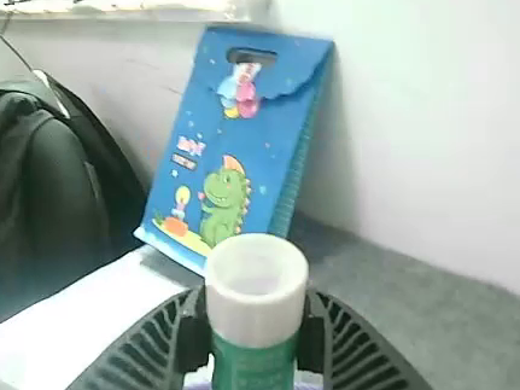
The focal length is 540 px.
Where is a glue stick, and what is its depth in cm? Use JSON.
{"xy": [256, 373], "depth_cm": 11.6}
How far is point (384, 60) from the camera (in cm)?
50.6
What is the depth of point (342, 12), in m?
0.518
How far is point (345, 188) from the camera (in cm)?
61.3
